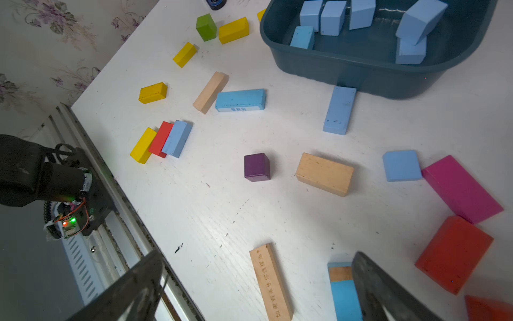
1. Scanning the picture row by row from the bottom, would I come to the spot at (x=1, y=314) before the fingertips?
yes
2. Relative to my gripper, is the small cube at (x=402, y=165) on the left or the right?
right
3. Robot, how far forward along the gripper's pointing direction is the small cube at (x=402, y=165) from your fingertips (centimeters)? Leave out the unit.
11.7
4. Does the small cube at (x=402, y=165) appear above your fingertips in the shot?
yes
